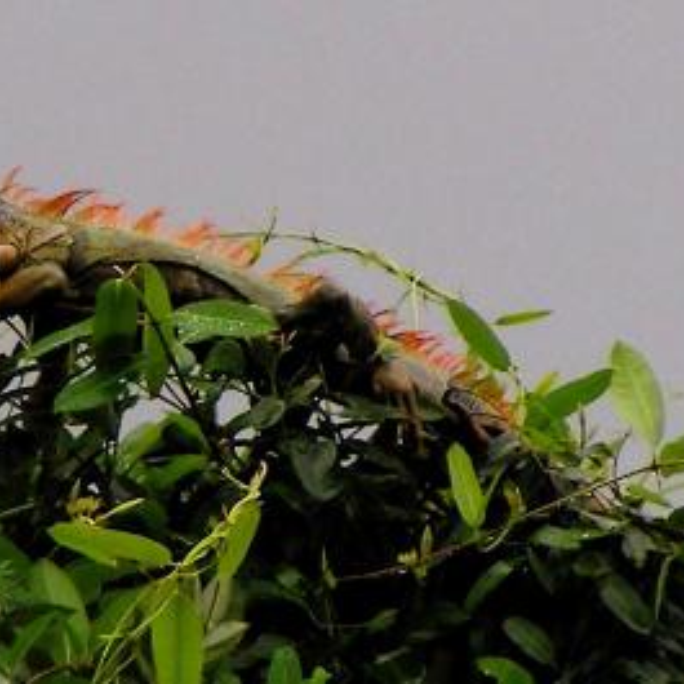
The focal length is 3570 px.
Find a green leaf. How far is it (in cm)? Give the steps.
Pixel: (109, 545)
Edges: (47, 530), (171, 558)
Size in the image = √((171 - 47)² + (558 - 530)²) = 127 px
True size ≈ 9.0 cm
Depth = focal length × true size / size in the image = 3570 × 9.0 / 127 = 253.0 cm
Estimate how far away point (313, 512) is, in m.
2.87
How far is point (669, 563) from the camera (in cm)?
288.7
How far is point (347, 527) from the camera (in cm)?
289.5
